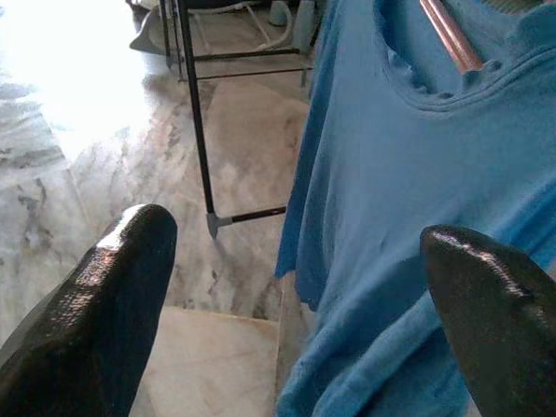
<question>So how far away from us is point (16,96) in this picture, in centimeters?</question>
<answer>approximately 113.8 cm</answer>
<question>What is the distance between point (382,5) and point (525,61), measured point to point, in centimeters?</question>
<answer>approximately 15.4 cm</answer>
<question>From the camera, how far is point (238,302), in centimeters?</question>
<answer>approximately 78.0 cm</answer>
